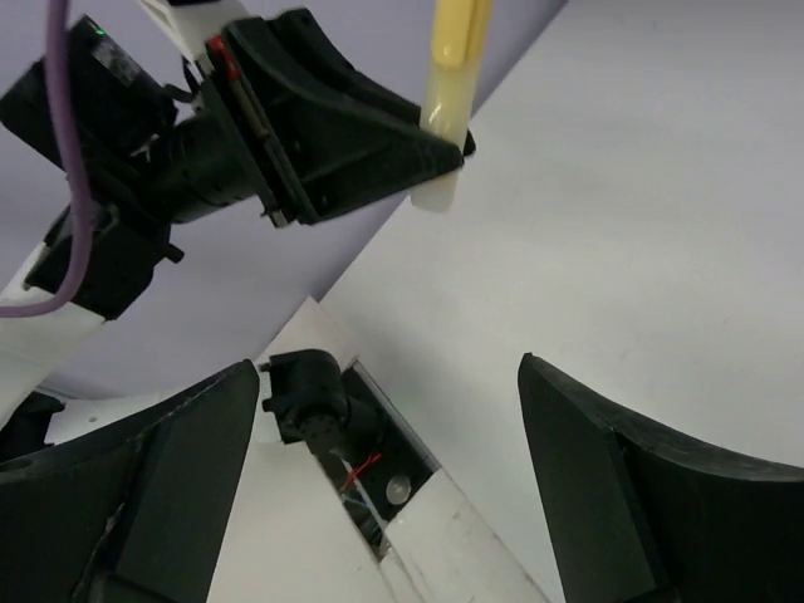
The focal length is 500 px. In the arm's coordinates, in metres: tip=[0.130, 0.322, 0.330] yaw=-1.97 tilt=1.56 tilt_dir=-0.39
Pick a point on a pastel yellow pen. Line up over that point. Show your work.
Pastel yellow pen: pixel (442, 99)
Going straight down, the gripper lands at: (673, 555)
Offset right in the picture ≈ 0.027 m (measured in the arm's xy plane; from this camera angle, the point appears left of the landing spot)
Offset up in the picture ≈ 0.131 m
Picture right, in the arm's axes = (cos(yaw), sin(yaw)) = (cos(-1.97), sin(-1.97)) = (-0.389, -0.921)
Picture up, in the arm's axes = (-sin(yaw), cos(yaw)) = (0.921, -0.389)
Move = offset right × picture right + offset up × picture up = 0.027 × (-0.389, -0.921) + 0.131 × (0.921, -0.389) = (0.110, -0.076) m
New position = tip + move = (0.130, 0.322) + (0.110, -0.076) = (0.240, 0.246) m
Length of the move = √(0.110² + (-0.076)²) = 0.134 m
Lined up before moving (within 0.02 m)? 0.134 ≥ 0.02, so no
